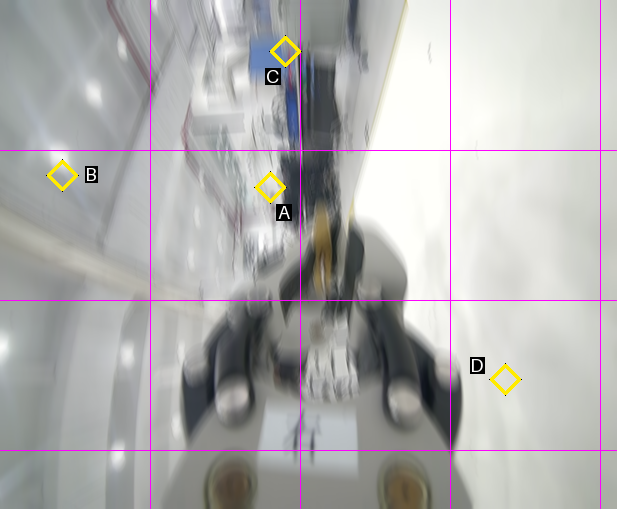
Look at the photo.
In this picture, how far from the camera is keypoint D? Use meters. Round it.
approximately 0.2m

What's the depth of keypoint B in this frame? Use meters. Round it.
approximately 3.0m

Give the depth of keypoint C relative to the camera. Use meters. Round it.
approximately 2.7m

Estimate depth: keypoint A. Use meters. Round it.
approximately 7.0m

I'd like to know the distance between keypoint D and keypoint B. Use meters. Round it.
approximately 4.6m

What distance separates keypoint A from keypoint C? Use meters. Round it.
approximately 4.5m

